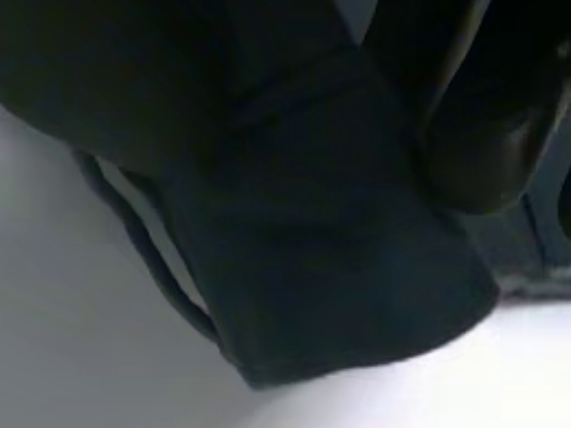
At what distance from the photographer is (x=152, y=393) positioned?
0.20m

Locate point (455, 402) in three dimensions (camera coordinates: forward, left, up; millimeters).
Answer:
(267, -53, -59)

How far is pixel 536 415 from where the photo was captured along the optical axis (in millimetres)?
290

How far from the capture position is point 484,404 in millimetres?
275

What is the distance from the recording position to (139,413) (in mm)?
195

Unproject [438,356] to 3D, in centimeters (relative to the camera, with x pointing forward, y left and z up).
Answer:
(27.3, -4.9, -4.6)

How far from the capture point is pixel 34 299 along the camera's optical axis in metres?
0.19

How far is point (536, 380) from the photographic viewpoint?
0.30 m

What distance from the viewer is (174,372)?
207 mm

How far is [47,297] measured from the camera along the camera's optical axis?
0.20 metres

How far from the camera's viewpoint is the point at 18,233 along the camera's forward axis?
0.20m

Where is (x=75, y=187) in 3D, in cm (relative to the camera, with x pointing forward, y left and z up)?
(21.6, 5.1, 0.6)
